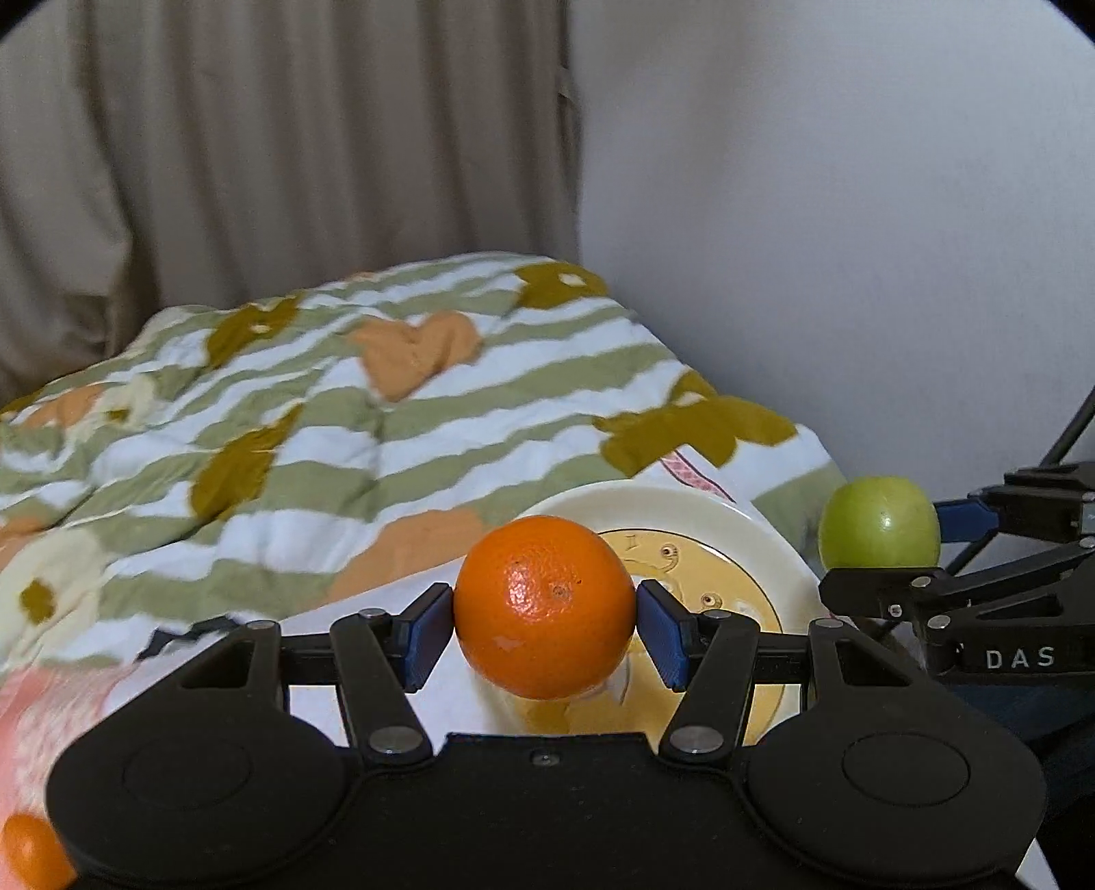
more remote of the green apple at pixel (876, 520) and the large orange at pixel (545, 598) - The green apple.
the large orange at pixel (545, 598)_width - 50 millimetres.
